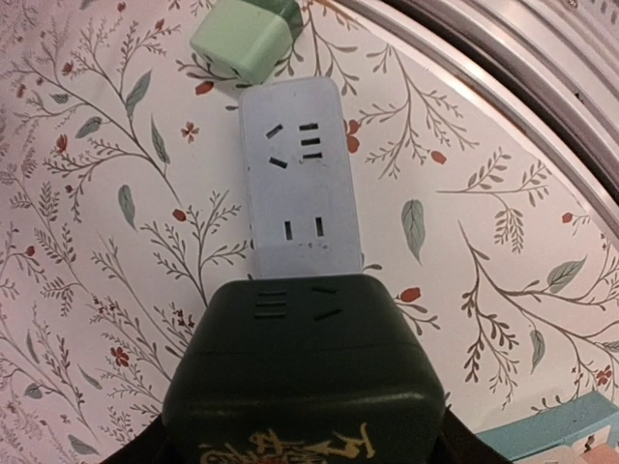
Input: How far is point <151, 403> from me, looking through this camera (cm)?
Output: The depth is 17.2 centimeters.
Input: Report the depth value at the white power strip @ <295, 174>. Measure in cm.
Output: I'd say 13.3 centimeters.
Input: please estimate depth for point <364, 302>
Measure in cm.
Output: 8.4 centimeters, roughly.
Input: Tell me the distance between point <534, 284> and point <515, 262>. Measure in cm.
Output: Around 1.9 centimeters, point to point.
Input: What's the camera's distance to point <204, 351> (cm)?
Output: That's 6.4 centimeters.
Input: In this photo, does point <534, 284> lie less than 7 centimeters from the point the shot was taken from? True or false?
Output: false
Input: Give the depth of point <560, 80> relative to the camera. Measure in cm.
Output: 14.5 centimeters from the camera.
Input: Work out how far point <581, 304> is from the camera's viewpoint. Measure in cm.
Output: That's 14.8 centimeters.
